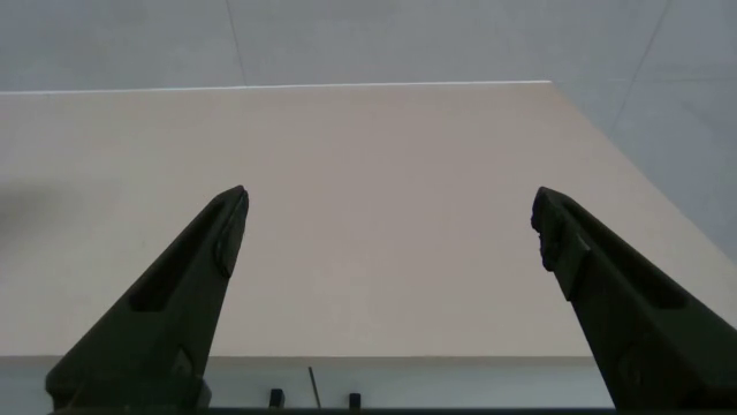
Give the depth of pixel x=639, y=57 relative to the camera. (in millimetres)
roughly 750mm
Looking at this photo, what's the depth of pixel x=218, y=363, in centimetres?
roughly 32.0cm
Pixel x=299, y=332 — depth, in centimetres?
roughly 33.1cm
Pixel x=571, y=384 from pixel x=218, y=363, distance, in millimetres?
roughly 312mm
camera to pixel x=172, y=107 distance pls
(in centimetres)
roughly 63.6cm
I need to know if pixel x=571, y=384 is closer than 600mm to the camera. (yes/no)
yes
